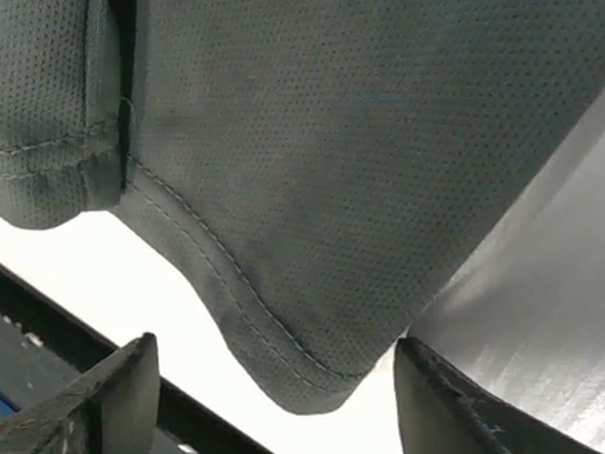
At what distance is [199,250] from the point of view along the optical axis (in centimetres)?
15.6

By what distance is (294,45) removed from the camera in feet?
0.397

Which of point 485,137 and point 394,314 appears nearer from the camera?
point 485,137

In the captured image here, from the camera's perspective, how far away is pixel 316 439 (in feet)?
0.601

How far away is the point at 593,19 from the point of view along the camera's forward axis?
0.300 ft

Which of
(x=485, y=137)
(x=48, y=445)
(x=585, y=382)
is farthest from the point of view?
(x=585, y=382)

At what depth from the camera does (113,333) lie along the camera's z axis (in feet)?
0.708

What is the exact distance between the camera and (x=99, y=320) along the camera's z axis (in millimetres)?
216

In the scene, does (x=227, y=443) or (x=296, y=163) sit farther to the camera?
(x=227, y=443)

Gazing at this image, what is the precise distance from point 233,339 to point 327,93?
6.4 cm

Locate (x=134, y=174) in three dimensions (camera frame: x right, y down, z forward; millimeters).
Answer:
(-41, -13, 163)

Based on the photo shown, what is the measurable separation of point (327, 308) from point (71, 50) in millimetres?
75

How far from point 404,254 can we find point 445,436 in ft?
0.114

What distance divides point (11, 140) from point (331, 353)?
0.085 metres

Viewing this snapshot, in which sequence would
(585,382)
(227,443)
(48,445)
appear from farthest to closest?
(227,443), (585,382), (48,445)

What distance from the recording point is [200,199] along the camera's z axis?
6.06 inches

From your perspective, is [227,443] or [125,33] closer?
[125,33]

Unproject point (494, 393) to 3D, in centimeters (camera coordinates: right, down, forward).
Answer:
(4.1, 3.5, 14.0)

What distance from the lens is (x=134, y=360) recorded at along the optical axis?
0.399 ft

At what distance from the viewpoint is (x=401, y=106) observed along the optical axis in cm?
11.4

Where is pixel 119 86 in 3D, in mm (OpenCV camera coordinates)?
(-42, -32, 152)

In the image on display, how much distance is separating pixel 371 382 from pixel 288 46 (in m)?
0.082
